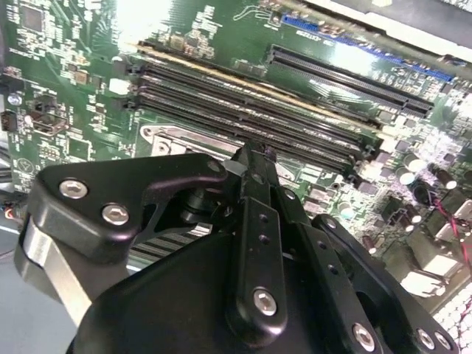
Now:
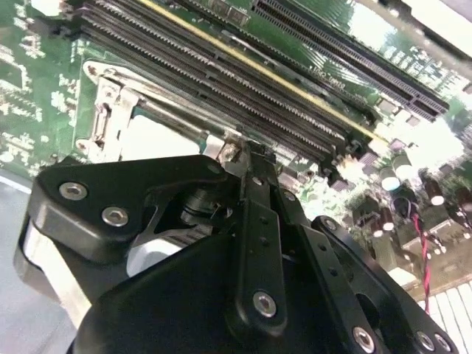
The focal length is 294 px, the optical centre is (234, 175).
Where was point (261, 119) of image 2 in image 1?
[287, 145]
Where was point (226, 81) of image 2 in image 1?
[255, 120]
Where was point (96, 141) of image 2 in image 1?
hidden
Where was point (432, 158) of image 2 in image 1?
[435, 151]
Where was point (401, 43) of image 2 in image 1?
[383, 66]
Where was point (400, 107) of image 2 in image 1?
[396, 114]
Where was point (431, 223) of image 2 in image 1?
[454, 208]
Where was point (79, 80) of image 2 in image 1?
[134, 143]
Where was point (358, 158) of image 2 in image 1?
[374, 159]
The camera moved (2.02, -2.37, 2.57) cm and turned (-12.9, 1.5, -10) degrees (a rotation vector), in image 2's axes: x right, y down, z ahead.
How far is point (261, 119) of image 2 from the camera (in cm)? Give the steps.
Match in image 1: (287, 145)
Lens distortion: small
Without the rotation = (287, 145) rotated by (12.9, -1.5, 10) degrees = (292, 86)
Shift in y = 86 - 119 = -33 px
Pixels from centre = 86 - 175 = -89 px
Depth = (focal length · move down - pixels from centre · move ahead) / shift = (294 · (-2.37) - (-89) · 2.57) / (-33) = (-696.78 - (-228.73)) / (-33) = -468.05 / (-33) = 14.2 cm
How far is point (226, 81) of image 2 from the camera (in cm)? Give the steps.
Match in image 1: (255, 120)
Lens distortion: small
Without the rotation = (255, 120) rotated by (12.9, -1.5, 10) degrees = (264, 52)
Shift in x = 264 - 226 = 38 px
Pixels from centre = 264 - 234 = 30 px
Depth = (focal length · move right - pixels from centre · move ahead) / shift = (294 · 2.02 - 30 · 2.57) / 38 = (593.88 - 77.1) / 38 = 516.78 / 38 = 13.6 cm
